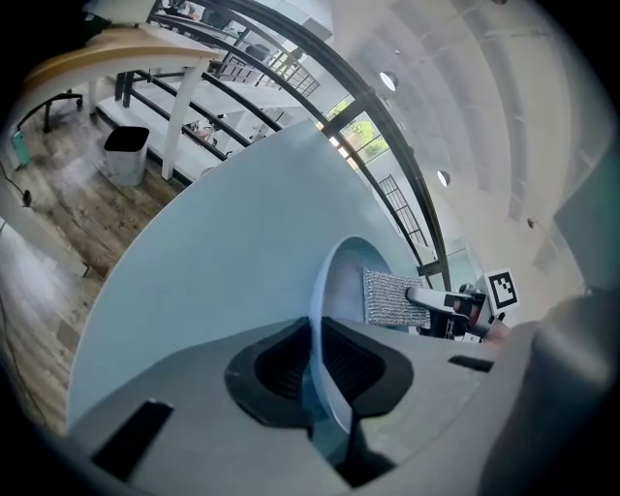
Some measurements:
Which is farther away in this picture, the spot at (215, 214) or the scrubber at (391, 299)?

the scrubber at (391, 299)

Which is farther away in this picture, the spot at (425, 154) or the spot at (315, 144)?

the spot at (425, 154)

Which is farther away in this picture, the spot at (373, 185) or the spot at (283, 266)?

the spot at (373, 185)

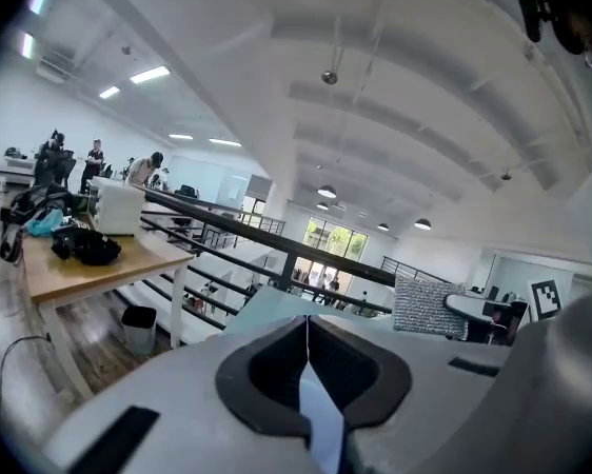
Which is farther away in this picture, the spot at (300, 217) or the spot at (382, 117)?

the spot at (300, 217)

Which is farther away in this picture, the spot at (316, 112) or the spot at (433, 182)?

the spot at (433, 182)

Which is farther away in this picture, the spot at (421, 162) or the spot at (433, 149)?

the spot at (421, 162)

